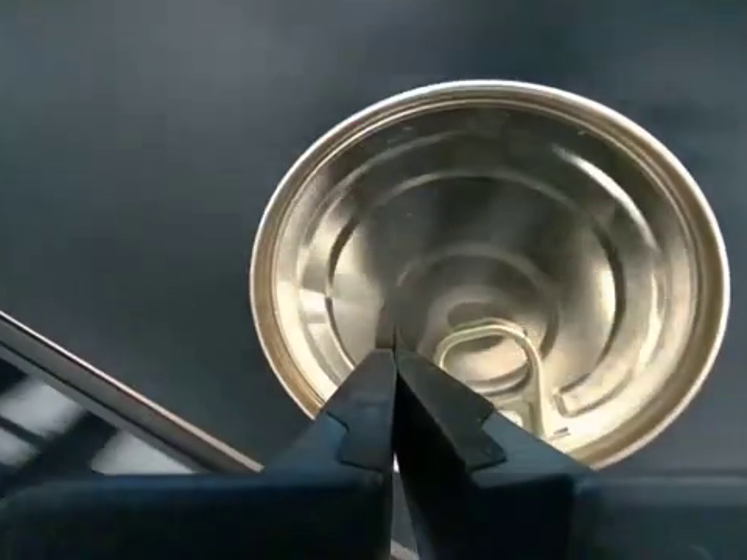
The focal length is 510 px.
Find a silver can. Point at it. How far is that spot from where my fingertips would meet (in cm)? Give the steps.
Where the fingertips would meet: pixel (399, 365), depth ≈ 10.9 cm
Silver can: pixel (487, 217), depth ≈ 13.0 cm
Forward = object depth − fingertip depth = 13.0 − 10.9 = 2.1 cm
Right of the fingertips ≈ 2.5 cm
Down from the fingertips ≈ -3.5 cm
Total distance = √(forward² + right² + down²) = √(2.1² + 2.5² + (-3.5)²) = 4.8 cm
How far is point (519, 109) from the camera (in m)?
0.12
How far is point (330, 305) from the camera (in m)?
0.14
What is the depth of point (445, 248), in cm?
13.5
